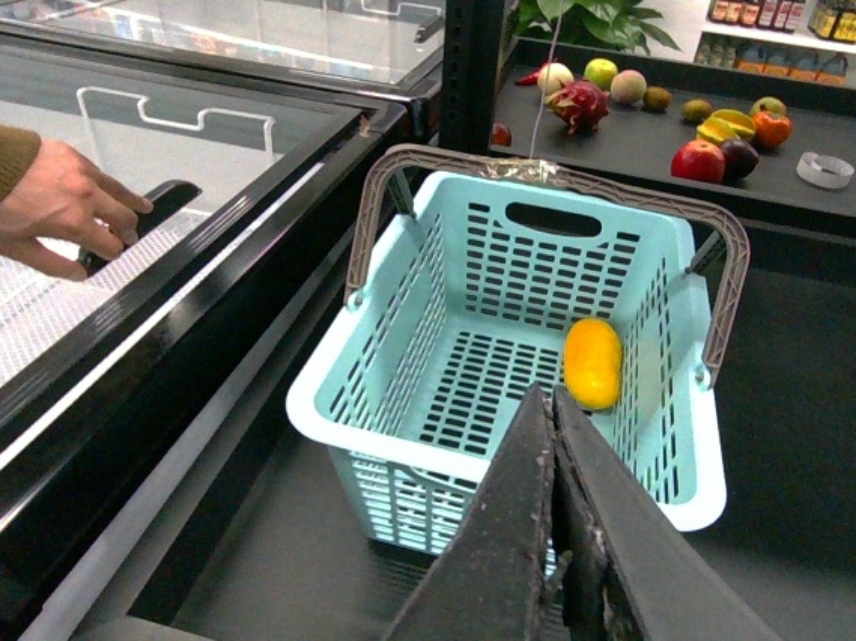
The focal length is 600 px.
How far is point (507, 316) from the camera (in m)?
0.744
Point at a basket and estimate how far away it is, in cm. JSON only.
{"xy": [453, 417], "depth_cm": 63.4}
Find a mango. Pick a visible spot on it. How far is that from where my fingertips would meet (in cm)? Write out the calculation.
Where the fingertips would meet: pixel (541, 396), depth ≈ 10.2 cm
Mango: pixel (590, 361), depth ≈ 64.7 cm
Forward = object depth − fingertip depth = 64.7 − 10.2 = 54.5 cm
Right of the fingertips ≈ 10.8 cm
Down from the fingertips ≈ 6.2 cm
Straight-line distance = √(forward² + right² + down²) = √(54.5² + 10.8² + 6.2²) = 55.9 cm
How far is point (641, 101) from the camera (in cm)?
147.3
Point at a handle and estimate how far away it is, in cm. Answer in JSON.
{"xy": [727, 283], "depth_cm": 42.2}
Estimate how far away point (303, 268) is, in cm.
66.7
